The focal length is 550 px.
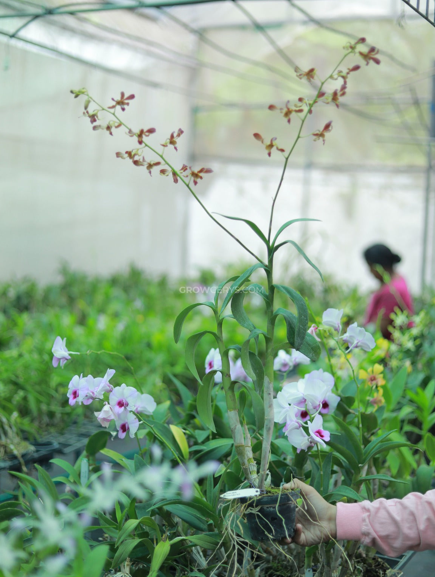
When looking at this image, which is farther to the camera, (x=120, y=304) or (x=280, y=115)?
(x=280, y=115)

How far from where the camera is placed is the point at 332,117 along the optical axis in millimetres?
6933

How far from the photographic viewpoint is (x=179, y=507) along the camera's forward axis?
1093 mm

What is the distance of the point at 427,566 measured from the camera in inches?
52.4

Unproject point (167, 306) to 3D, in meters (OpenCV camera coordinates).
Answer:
(-0.38, 0.14, 4.22)

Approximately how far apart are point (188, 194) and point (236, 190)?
682 mm

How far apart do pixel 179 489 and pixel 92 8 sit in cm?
276

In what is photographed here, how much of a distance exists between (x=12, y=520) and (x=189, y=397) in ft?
2.19

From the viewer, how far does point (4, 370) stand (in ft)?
7.23

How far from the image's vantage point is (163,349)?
286 centimetres

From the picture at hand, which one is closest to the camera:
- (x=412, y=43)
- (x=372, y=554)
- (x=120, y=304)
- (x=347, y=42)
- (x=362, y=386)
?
(x=347, y=42)

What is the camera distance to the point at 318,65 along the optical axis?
6919mm

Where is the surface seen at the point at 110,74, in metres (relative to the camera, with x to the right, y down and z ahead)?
(-1.19, -2.37, 6.10)

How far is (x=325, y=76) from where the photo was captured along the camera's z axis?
6.43 metres

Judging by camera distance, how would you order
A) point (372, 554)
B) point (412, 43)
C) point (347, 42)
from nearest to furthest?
point (347, 42), point (372, 554), point (412, 43)

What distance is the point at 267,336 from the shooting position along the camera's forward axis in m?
1.03

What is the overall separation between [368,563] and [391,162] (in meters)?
6.16

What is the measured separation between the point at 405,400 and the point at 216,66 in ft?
15.2

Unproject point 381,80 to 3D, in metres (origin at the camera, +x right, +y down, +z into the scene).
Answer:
(1.94, -2.46, 6.45)

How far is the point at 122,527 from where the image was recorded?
1.02 m

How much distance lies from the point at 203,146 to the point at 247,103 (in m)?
0.89

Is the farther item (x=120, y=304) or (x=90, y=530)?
(x=120, y=304)

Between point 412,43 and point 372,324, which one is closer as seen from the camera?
point 372,324
